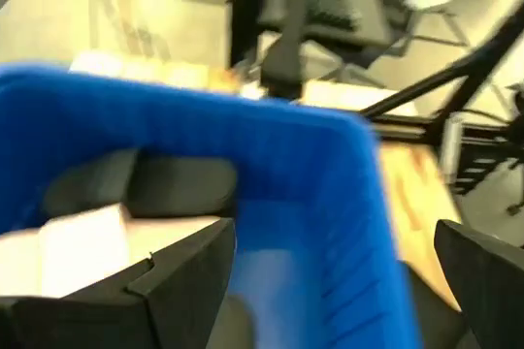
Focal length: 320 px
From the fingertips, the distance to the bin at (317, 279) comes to 14.3 inches.
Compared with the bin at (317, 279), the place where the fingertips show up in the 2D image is higher.
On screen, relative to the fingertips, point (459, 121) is higher.
